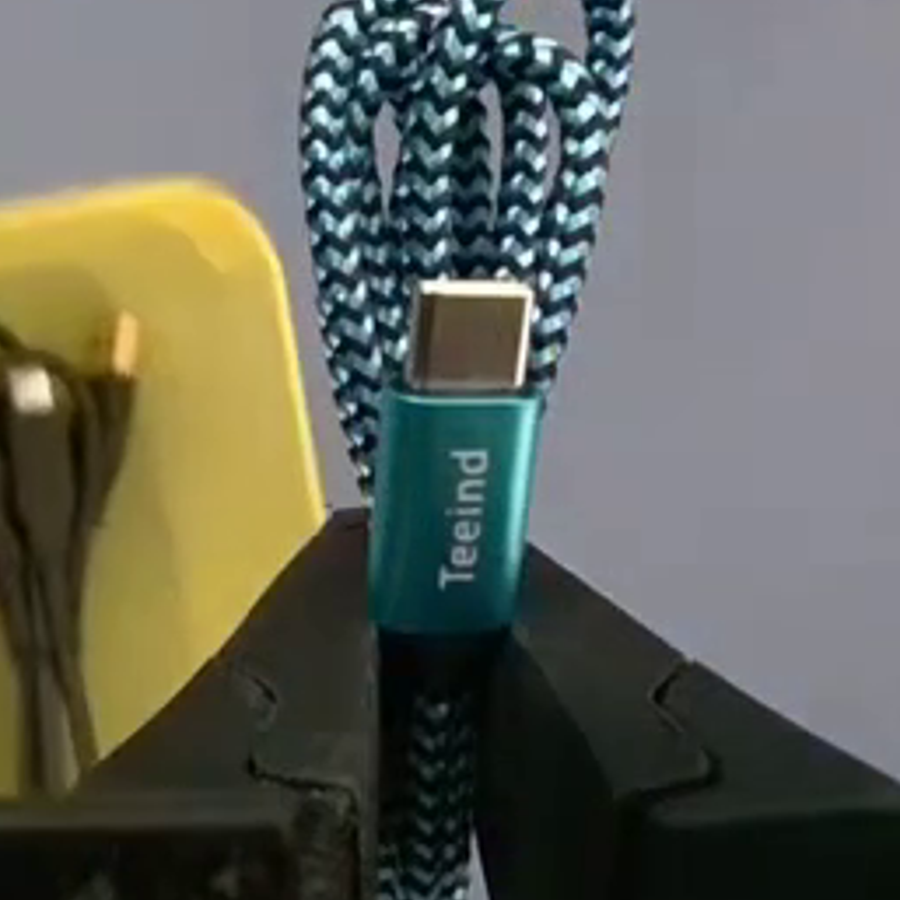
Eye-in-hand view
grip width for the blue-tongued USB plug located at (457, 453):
1.1 centimetres
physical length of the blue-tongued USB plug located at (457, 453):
2.5 centimetres
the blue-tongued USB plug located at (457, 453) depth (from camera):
8.0 centimetres
